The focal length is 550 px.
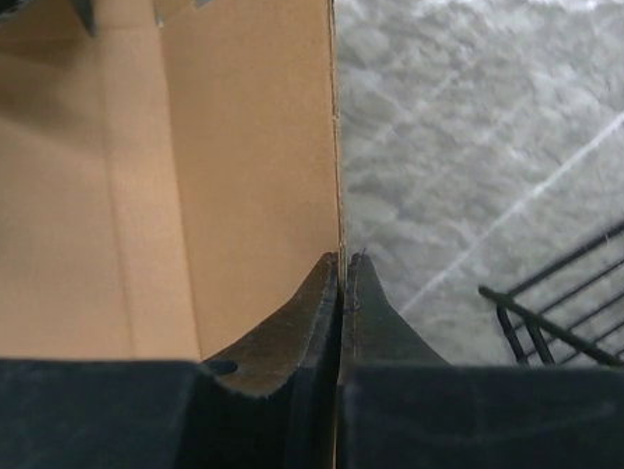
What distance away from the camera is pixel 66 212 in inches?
9.76

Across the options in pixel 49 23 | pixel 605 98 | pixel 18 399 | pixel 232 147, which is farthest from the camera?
pixel 605 98

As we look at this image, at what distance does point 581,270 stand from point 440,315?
83 millimetres

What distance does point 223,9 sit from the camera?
7.46 inches

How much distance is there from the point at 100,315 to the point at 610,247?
260 mm

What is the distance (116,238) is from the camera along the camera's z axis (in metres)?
0.253

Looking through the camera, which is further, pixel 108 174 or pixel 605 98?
pixel 605 98

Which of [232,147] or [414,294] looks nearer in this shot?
[232,147]

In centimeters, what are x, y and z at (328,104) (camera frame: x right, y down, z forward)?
(0.5, -3.6, 15.0)

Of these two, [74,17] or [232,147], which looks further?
[74,17]

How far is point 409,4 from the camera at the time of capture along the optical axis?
0.855 feet

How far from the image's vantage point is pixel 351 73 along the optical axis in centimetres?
26.2

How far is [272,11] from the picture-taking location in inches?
6.49

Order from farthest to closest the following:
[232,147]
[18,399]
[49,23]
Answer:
1. [49,23]
2. [232,147]
3. [18,399]

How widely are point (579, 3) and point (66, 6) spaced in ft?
0.810

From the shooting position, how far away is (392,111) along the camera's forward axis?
0.266 meters

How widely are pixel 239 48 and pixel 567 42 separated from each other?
183 millimetres

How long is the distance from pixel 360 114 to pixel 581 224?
0.134 m

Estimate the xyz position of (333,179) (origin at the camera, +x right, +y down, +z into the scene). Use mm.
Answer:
(6, -15, 153)

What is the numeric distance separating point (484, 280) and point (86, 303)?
0.191 meters

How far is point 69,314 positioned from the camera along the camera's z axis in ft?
0.835

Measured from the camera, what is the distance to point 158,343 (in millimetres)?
261

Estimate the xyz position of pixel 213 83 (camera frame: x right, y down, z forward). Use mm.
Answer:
(-36, -56, 205)
